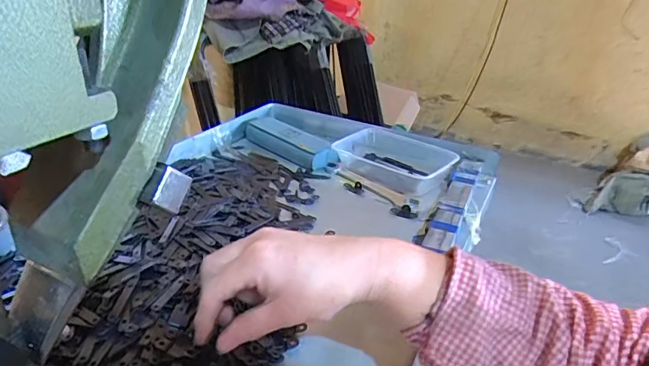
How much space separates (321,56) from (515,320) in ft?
4.662

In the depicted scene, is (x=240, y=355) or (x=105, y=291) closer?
(x=240, y=355)

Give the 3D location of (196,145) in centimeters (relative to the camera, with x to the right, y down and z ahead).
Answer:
(-18.5, -5.5, 67.8)

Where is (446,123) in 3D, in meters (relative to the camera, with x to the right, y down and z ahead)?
(0.731, -0.358, 2.813)

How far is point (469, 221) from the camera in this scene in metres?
0.576

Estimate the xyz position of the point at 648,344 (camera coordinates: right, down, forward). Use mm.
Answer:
(215, 107, 311)

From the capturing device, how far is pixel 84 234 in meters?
0.212

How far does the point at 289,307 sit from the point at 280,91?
1536 millimetres

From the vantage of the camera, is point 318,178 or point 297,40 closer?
point 318,178

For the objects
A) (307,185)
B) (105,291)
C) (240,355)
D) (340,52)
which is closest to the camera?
(240,355)

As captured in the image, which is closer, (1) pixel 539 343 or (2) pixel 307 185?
(1) pixel 539 343

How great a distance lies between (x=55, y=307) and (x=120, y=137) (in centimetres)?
9.1

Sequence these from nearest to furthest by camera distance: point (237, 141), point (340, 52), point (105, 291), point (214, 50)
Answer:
1. point (105, 291)
2. point (237, 141)
3. point (214, 50)
4. point (340, 52)

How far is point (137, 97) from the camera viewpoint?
21.7 cm

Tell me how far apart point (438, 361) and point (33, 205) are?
0.262 meters

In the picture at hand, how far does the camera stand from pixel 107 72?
0.726 ft

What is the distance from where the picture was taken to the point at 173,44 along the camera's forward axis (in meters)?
0.218

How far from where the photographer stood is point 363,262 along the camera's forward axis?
12.74 inches

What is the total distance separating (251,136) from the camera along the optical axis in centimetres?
75.7

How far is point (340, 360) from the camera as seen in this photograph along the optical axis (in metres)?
0.384

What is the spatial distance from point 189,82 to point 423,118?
5.586ft

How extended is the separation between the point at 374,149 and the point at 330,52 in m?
1.229

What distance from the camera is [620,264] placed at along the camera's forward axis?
1.963 m
